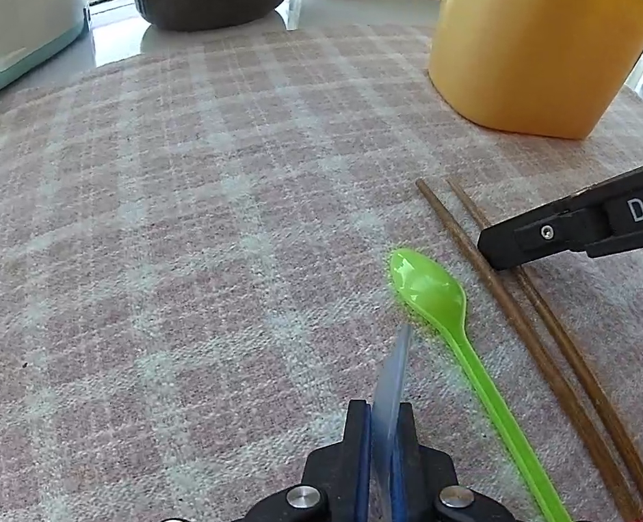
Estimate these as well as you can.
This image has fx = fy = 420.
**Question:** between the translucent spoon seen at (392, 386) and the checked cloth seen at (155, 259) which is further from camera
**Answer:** The checked cloth

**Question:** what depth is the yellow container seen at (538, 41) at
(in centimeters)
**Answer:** Roughly 18.7 centimeters

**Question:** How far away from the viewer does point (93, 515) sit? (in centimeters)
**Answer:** Roughly 9.9 centimeters

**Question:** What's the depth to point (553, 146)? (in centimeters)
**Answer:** Roughly 24.2 centimeters

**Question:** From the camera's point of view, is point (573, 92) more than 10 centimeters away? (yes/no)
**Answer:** Yes

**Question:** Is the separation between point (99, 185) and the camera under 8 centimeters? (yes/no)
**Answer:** No

